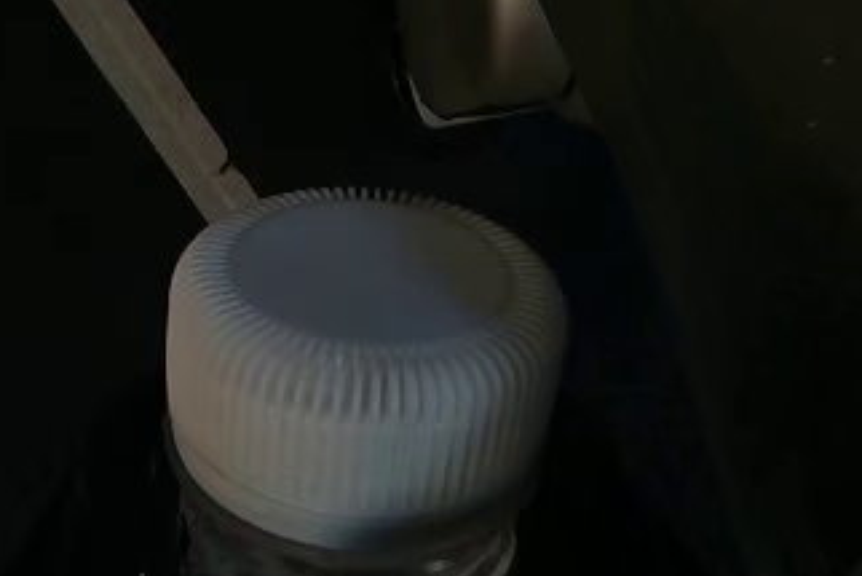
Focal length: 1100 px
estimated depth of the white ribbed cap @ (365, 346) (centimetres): 7
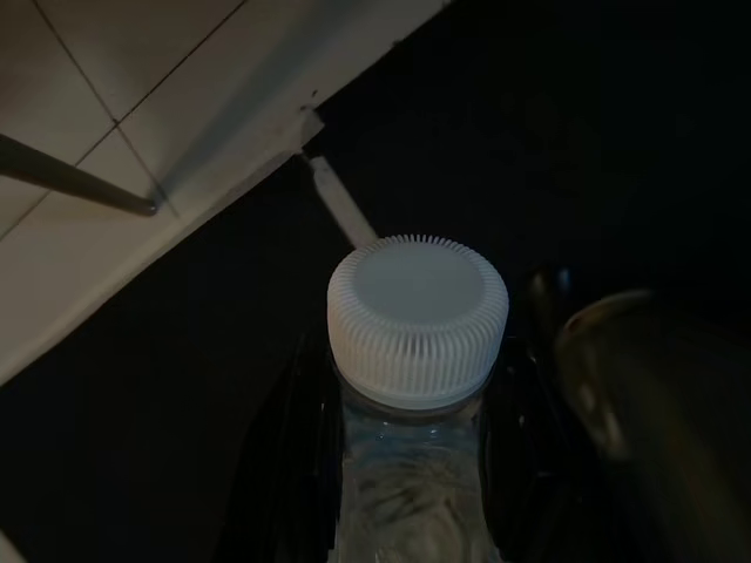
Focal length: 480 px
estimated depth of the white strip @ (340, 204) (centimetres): 59
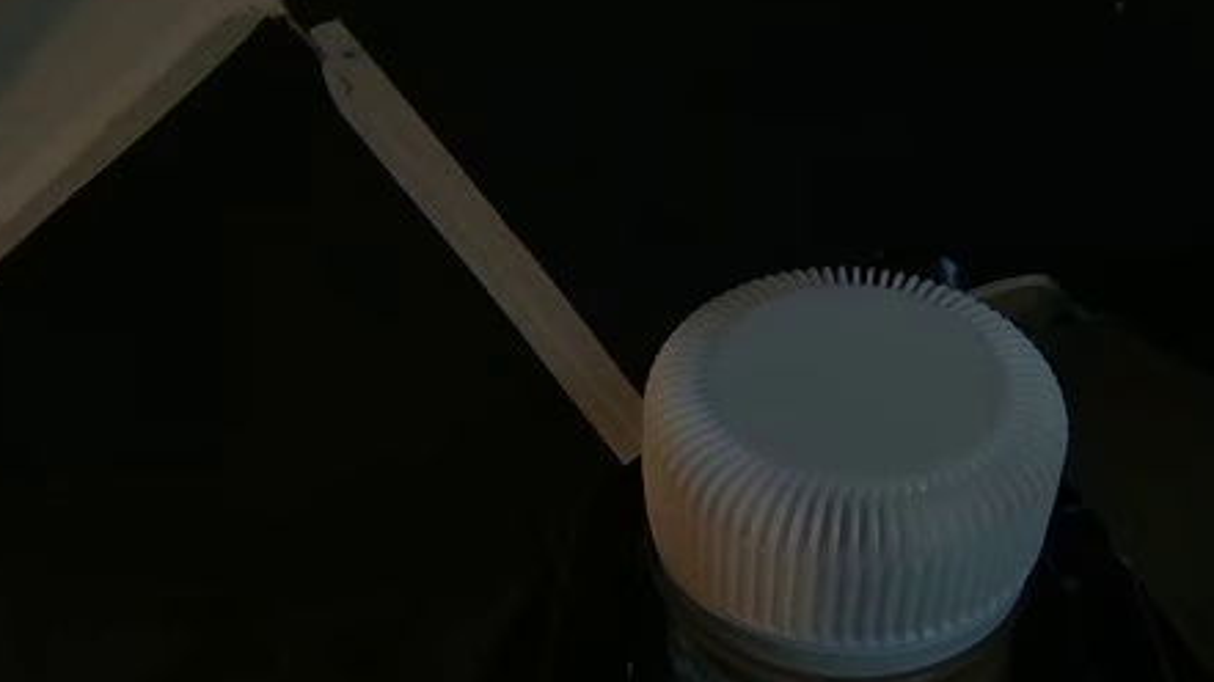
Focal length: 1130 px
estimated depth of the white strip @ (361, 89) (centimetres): 59
